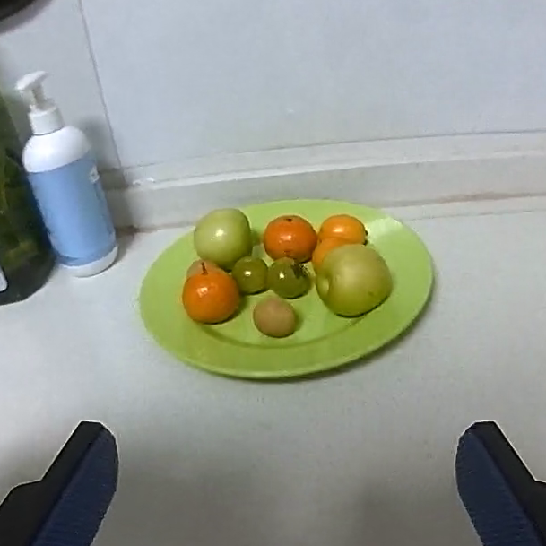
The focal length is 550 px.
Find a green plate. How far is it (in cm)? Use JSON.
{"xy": [325, 341], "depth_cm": 36.1}
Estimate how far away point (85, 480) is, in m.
0.10
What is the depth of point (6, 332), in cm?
43.0
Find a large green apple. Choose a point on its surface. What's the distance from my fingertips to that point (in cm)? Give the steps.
Where the fingertips would meet: pixel (290, 427), depth ≈ 12.9 cm
Large green apple: pixel (356, 280), depth ≈ 36.3 cm
Ahead = object depth - fingertip depth = 36.3 - 12.9 = 23.4 cm
Right of the fingertips ≈ 4.5 cm
Down from the fingertips ≈ -3.3 cm
Straight-line distance = √(ahead² + right² + down²) = √(23.4² + 4.5² + (-3.3)²) = 24.1 cm
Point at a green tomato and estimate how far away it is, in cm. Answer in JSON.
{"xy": [251, 276], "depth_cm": 41.3}
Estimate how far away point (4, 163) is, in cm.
42.2
